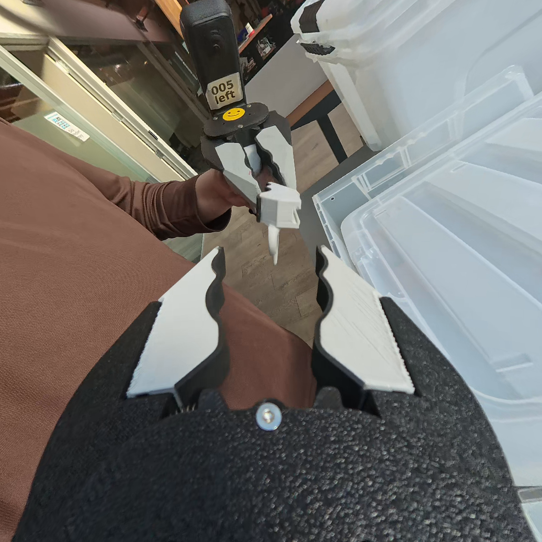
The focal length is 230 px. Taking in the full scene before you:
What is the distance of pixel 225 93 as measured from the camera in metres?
0.24

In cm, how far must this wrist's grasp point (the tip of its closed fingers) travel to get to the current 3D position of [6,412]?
20.9

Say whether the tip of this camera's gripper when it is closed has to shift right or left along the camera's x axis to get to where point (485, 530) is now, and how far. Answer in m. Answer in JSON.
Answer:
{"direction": "right", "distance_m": 0.036}

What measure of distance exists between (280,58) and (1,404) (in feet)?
5.69

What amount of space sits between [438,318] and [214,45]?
0.33 metres

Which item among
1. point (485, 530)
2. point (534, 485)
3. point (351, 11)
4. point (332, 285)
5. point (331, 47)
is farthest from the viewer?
point (331, 47)

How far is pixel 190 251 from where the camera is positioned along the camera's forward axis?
3151 millimetres

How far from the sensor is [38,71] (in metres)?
2.61

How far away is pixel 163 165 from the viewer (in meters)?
3.53

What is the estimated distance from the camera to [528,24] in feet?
1.01

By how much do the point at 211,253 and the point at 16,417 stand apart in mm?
182

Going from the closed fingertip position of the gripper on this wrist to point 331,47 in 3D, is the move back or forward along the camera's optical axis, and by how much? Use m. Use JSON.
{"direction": "forward", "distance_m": 0.231}

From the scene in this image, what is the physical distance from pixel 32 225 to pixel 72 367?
142mm

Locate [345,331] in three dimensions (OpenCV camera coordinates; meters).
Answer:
(0.025, 0.021, 0.078)

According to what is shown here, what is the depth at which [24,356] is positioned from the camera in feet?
0.54

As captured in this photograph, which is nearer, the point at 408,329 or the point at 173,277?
the point at 408,329

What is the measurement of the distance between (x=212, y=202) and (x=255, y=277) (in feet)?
5.25

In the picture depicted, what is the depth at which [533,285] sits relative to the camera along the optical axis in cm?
19.5

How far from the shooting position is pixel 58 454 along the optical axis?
49mm

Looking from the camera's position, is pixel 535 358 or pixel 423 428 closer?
pixel 423 428

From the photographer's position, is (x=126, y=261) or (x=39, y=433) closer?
(x=39, y=433)

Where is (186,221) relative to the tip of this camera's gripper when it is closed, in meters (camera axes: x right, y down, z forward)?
(-0.147, -0.072, 0.242)

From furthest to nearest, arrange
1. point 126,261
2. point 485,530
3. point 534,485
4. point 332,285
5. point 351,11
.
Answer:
point 351,11 → point 126,261 → point 534,485 → point 332,285 → point 485,530

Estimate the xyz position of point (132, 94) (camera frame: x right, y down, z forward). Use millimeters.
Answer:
(-2321, -2971, 3820)

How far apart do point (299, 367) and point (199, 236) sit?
124.12 inches

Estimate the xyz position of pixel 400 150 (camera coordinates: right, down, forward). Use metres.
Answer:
(0.226, -0.211, 0.398)

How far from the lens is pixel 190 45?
196 mm
